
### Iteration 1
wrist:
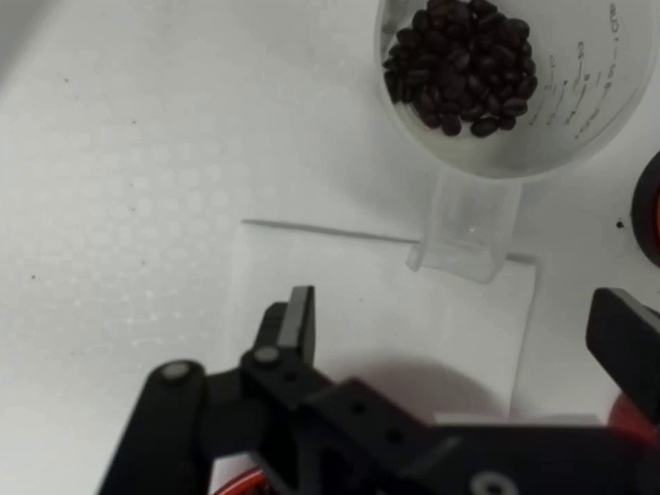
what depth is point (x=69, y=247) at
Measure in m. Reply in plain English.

0.251 m.

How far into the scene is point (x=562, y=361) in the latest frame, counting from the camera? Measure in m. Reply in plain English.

Point (x=562, y=361) in the latest frame sits about 0.253 m away.


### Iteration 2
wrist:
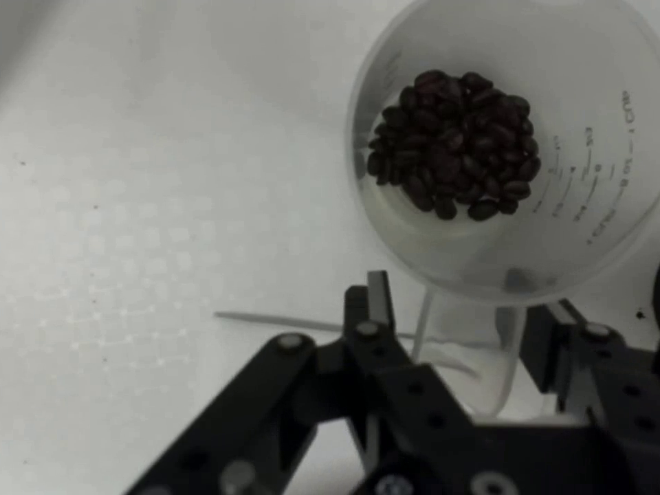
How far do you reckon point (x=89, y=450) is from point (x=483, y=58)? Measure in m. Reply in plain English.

Just about 0.234 m.


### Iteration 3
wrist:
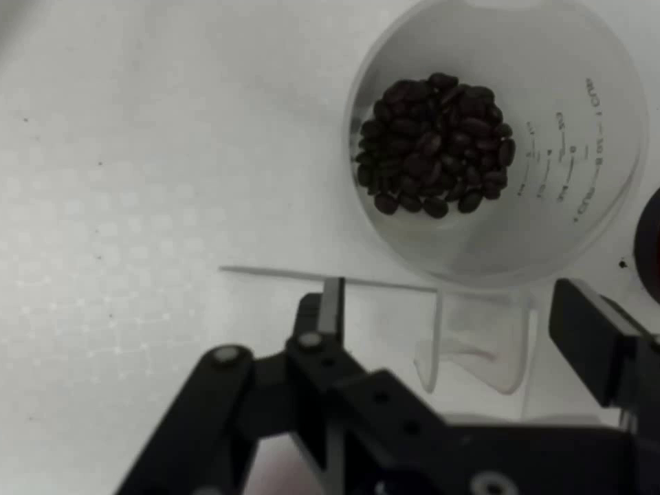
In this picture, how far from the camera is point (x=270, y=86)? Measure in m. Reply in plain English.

Close to 0.217 m.

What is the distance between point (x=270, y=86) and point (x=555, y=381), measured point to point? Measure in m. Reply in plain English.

I get 0.187 m.

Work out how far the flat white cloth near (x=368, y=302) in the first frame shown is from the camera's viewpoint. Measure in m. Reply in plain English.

Roughly 0.249 m.

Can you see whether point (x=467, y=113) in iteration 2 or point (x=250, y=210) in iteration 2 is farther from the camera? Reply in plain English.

Point (x=250, y=210) in iteration 2 sits farther back.

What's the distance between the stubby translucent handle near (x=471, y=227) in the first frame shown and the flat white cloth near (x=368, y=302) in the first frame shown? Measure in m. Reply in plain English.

Close to 0.062 m.

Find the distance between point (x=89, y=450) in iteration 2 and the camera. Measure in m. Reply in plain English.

0.232 m from the camera.

